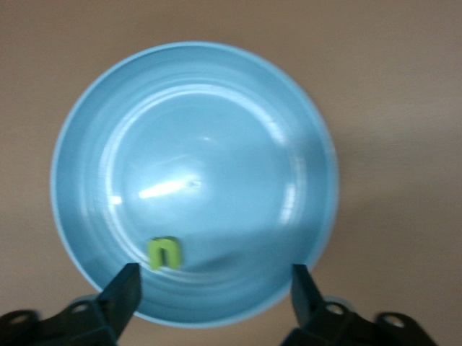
| fingertip offset to the blue plate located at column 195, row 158 | left by 1.9 cm, then up by 7.1 cm, then forward by 5.9 cm |
